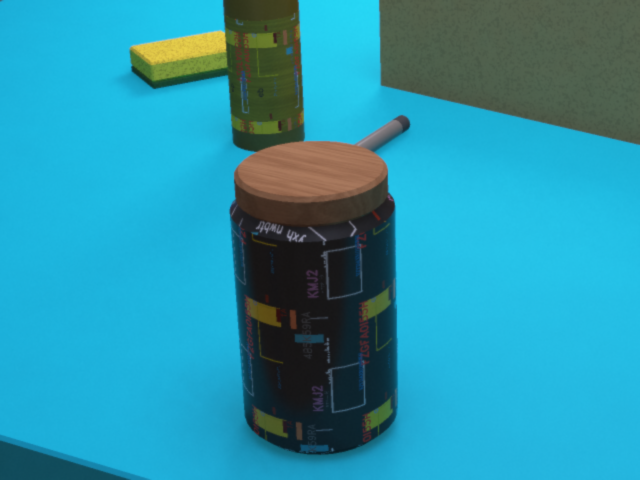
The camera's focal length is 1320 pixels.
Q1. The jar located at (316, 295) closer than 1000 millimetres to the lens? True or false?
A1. true

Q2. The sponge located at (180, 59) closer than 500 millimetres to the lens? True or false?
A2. false

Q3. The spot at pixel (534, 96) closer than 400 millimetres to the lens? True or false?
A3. false

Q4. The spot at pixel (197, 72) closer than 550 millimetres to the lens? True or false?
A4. false

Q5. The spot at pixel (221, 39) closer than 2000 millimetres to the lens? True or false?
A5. true

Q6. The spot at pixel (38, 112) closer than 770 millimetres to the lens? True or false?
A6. false

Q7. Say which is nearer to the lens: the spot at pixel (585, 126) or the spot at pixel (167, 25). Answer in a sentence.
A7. The spot at pixel (585, 126) and the spot at pixel (167, 25) differ in depth, and the closer of them is the spot at pixel (585, 126).

